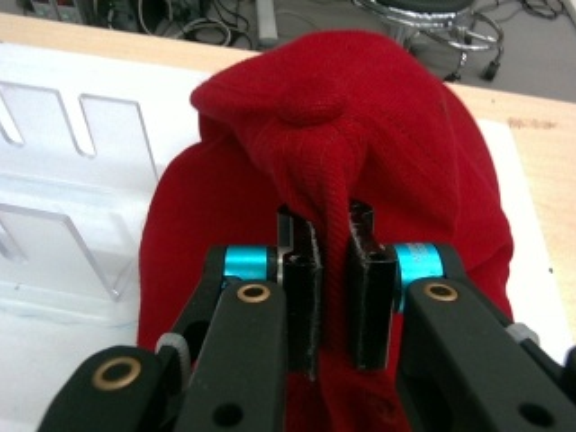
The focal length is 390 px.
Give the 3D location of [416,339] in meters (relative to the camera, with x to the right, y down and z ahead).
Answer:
(0.022, 0.021, 0.067)

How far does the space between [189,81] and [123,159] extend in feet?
0.408

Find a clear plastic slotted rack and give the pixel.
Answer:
[9, 180]

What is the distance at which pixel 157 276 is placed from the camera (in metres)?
0.143

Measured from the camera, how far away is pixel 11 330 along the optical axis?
0.170 m

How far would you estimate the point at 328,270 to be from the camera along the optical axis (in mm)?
87

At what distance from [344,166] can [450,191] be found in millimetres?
34

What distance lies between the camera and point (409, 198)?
0.101m

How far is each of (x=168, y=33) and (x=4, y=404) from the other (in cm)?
160.0

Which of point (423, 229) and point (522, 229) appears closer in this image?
point (423, 229)

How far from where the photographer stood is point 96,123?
0.183 m

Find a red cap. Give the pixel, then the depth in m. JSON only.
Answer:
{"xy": [350, 146], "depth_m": 0.099}

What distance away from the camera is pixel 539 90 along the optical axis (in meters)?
1.479

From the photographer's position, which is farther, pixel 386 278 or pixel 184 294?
pixel 184 294

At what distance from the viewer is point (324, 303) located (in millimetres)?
88

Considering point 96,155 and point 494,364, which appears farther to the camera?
point 96,155

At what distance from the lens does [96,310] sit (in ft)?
0.586

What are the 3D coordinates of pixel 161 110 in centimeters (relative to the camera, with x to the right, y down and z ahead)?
(-9.2, -7.6, 28.0)

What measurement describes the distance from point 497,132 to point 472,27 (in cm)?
148.7
